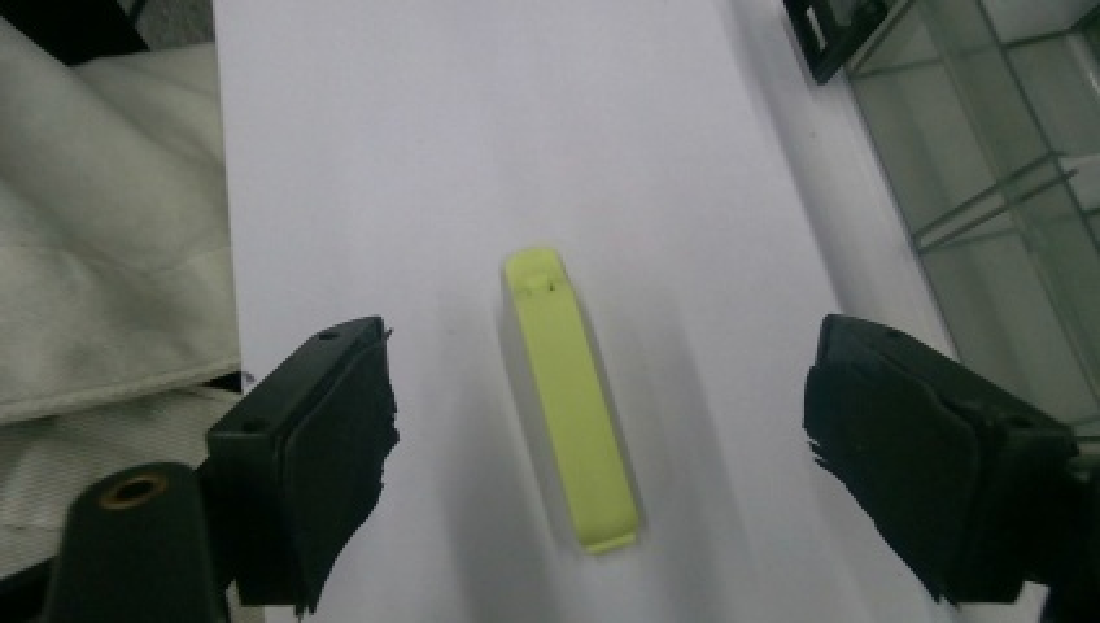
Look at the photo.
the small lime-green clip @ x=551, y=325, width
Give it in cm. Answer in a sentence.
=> It's about 1.3 cm across.
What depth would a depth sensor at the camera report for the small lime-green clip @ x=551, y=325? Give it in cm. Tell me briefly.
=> 12.4 cm from the camera.
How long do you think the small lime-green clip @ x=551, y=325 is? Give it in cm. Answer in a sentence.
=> It's 6.6 cm long.
